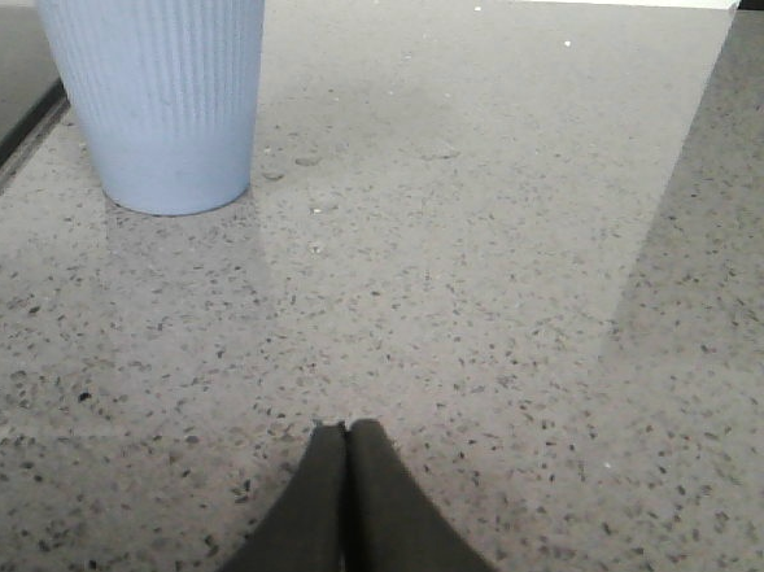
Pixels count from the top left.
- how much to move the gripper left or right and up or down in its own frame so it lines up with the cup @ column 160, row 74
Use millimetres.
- left: 57 millimetres; up: 66 millimetres
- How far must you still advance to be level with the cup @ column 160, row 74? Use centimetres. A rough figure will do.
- 10 centimetres
